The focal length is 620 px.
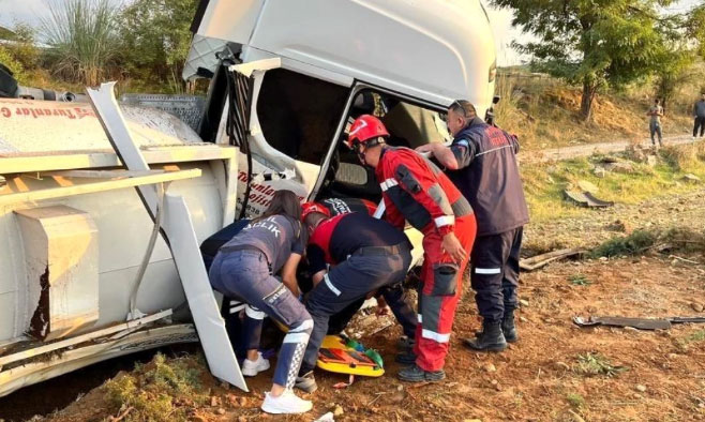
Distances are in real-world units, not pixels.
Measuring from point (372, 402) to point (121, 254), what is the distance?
1.58 m

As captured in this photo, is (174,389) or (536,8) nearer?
(174,389)

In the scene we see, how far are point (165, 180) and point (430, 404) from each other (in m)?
1.83

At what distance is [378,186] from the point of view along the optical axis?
5395 mm

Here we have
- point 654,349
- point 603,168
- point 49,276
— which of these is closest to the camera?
point 49,276

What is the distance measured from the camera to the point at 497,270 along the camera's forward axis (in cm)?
417

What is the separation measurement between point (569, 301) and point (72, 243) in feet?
12.5

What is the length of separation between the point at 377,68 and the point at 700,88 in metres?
24.8

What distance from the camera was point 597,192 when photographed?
12094 millimetres

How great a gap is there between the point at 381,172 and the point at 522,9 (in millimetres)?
17698

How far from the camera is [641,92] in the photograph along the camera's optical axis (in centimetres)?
2459

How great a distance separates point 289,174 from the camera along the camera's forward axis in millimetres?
4324

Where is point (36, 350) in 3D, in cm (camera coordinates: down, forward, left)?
(66, 295, 149)

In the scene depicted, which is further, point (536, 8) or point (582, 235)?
point (536, 8)

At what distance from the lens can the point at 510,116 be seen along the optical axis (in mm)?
15516

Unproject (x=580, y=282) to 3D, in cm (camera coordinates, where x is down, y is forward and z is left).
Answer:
(64, 563, -205)

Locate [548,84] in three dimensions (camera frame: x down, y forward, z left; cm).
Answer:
(-451, 2219, -695)

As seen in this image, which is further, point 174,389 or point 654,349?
point 654,349

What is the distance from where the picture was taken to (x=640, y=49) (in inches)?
724

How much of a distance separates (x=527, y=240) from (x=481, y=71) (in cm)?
347

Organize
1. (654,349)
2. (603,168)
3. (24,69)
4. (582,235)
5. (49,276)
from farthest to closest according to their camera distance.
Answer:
(603,168) → (24,69) → (582,235) → (654,349) → (49,276)

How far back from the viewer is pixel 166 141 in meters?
3.95

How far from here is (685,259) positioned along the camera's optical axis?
20.3 feet
